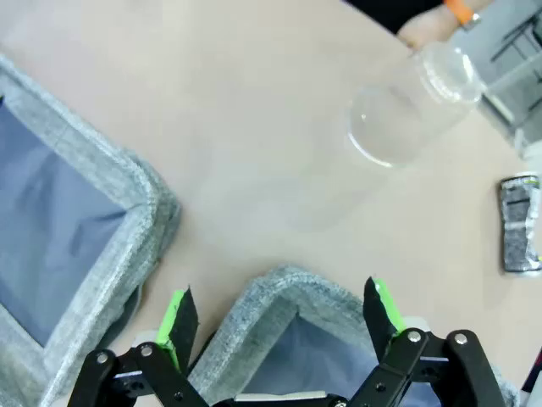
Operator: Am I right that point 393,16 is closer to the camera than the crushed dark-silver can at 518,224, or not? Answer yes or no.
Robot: No.
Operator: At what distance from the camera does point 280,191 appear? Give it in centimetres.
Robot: About 25.8 cm.
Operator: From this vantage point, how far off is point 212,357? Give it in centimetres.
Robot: About 18.5 cm.
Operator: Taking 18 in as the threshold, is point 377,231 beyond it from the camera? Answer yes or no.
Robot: No.
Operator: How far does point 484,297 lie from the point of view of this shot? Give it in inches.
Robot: About 10.7 in.
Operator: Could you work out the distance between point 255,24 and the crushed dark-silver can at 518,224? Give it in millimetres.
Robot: About 355 mm.
